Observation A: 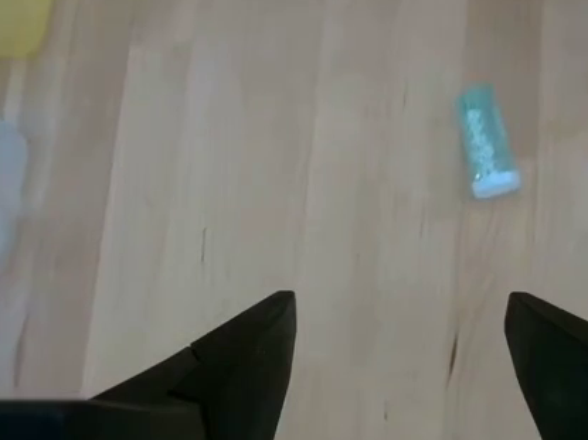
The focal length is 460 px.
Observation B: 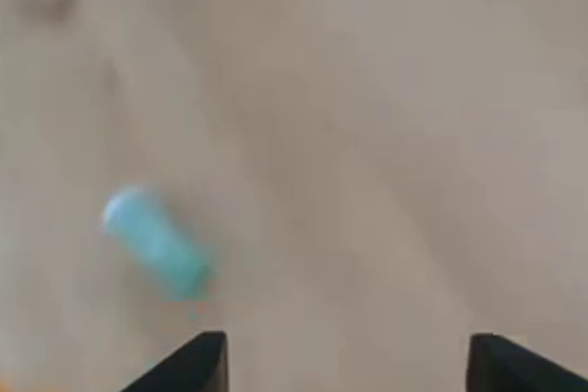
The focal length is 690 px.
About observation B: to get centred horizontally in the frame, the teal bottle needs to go right.
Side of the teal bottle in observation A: right.
